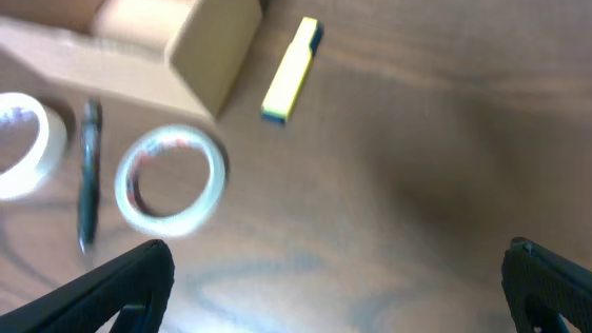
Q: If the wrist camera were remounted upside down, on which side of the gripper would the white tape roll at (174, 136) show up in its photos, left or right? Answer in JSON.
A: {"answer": "right"}
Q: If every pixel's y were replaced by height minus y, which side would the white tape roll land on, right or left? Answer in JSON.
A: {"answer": "left"}
